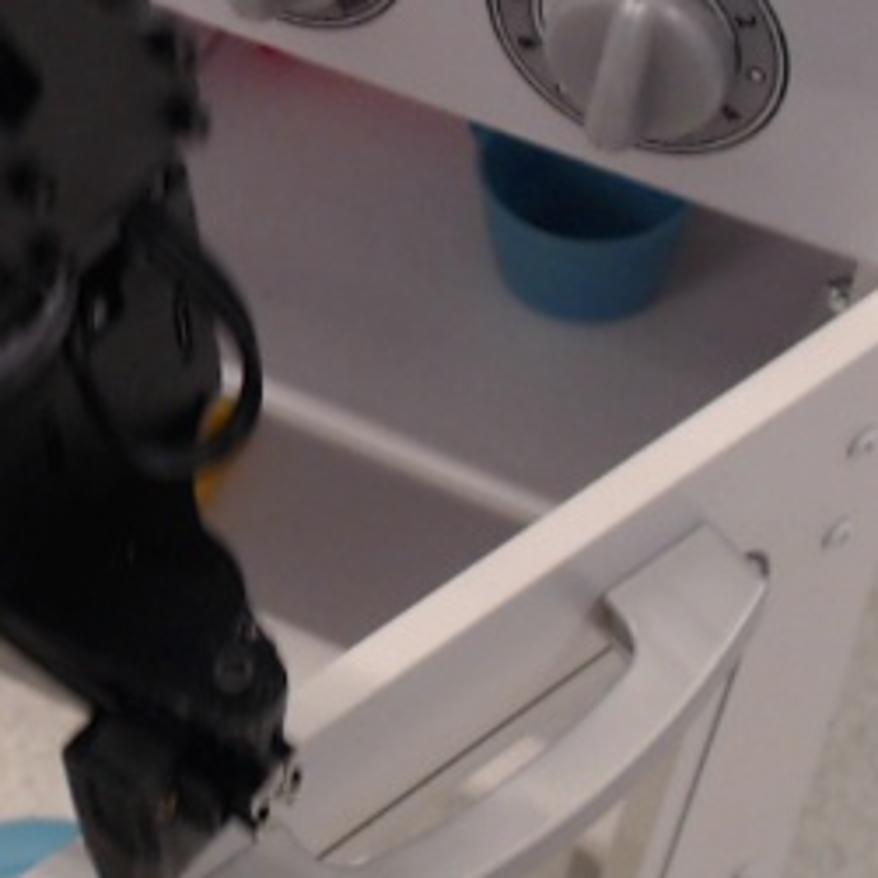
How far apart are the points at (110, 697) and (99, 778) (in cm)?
1.2
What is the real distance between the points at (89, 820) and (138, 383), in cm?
6.2
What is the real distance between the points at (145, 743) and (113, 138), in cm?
8.4
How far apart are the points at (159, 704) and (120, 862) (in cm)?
3.4
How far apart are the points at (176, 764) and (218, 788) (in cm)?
0.6
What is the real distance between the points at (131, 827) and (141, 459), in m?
0.047
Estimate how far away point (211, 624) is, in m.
0.263
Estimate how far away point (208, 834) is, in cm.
31.0
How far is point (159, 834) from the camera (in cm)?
27.4
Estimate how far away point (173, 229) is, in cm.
26.3
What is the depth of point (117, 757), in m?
0.268
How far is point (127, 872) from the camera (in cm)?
29.0
